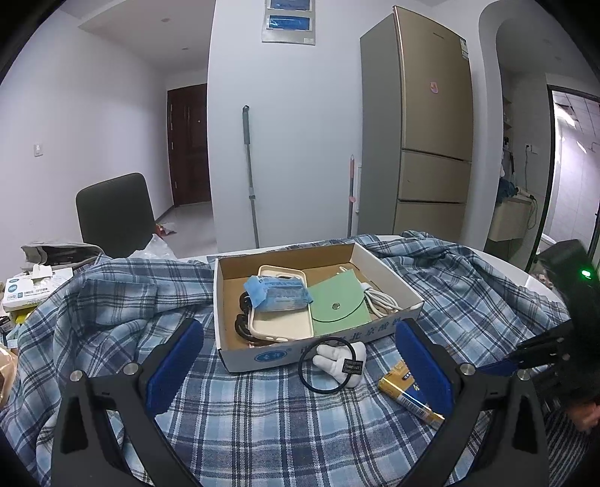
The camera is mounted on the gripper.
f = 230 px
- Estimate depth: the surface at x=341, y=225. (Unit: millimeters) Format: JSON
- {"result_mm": 1545}
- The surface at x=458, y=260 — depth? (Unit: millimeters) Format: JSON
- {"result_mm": 333}
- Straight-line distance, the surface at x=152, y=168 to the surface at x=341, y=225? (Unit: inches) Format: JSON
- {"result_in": 115.1}
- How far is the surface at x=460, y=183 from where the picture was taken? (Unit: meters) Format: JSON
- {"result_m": 1.016}
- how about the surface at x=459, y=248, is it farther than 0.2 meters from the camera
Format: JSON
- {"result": true}
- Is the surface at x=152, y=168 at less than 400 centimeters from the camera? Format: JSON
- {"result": true}
